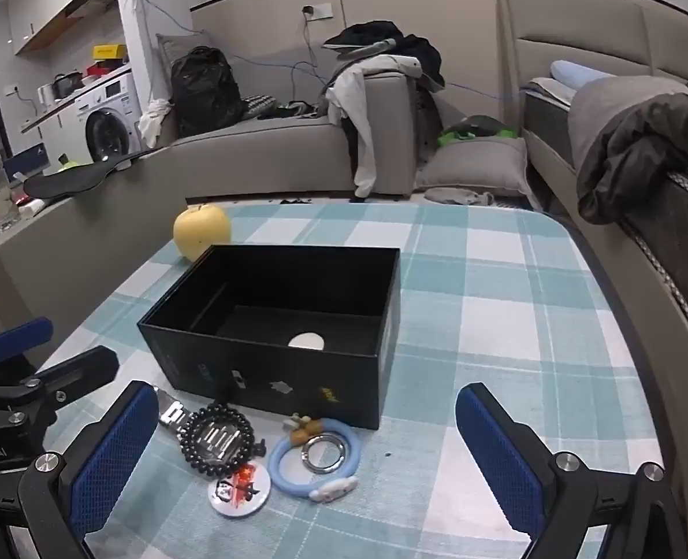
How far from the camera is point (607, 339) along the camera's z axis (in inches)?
10.15

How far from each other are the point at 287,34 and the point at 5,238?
1.974m

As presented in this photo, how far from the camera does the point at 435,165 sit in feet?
4.679

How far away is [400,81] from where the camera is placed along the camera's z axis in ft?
3.821

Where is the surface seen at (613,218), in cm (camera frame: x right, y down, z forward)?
(57.0, -12.7, 58.3)

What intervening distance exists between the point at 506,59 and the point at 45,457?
78.67 inches

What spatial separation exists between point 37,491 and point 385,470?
0.194 m

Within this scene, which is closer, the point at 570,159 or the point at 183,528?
the point at 183,528

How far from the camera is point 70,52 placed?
1.972m

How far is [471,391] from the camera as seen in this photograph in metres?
0.101

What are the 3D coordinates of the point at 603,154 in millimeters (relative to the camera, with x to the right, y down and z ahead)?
(556, -259, 572)

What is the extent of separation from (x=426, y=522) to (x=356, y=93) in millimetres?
1293

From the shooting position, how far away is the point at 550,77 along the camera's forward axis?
4.366ft

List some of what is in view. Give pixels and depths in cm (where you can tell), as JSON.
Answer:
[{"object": "round badge", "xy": [239, 491], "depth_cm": 18.6}, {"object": "pale blue ring", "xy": [312, 458]}, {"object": "black box", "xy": [282, 321], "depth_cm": 32.6}, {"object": "dark bead bracelet", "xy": [214, 437]}]

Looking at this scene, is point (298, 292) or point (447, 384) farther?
point (298, 292)

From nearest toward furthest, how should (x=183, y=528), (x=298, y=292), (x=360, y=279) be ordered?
1. (x=183, y=528)
2. (x=360, y=279)
3. (x=298, y=292)

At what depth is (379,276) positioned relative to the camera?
0.292 metres

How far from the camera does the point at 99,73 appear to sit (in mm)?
1654
